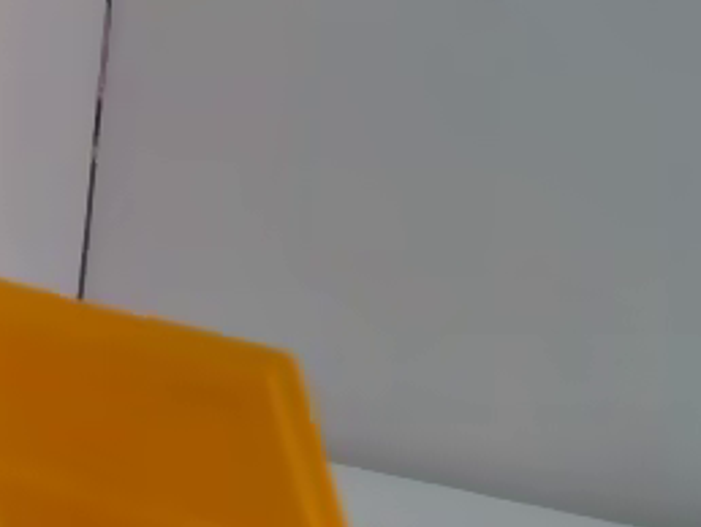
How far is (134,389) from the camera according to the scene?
21.54 inches

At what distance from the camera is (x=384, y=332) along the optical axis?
870mm

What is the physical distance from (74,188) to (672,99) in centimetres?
31.6

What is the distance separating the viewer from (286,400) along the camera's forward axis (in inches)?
20.53

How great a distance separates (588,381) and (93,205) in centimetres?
28.3

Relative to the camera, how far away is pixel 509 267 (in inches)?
33.34

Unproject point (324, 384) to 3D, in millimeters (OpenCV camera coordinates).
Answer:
(-14, 64, 883)

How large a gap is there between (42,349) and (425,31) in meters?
0.35

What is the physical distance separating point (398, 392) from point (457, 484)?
5.9 cm

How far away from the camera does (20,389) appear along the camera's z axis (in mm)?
570

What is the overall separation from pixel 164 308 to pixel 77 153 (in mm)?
93

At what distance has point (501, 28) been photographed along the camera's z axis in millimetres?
839

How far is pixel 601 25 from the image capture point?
0.82 meters

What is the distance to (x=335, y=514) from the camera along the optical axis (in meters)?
0.51

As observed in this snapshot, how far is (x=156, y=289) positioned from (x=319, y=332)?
9.4 centimetres

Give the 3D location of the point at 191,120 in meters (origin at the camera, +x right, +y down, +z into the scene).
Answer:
(-0.083, -0.075, 0.890)

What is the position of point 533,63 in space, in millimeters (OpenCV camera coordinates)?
(92, -100, 835)

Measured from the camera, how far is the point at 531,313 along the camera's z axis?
84.5 cm
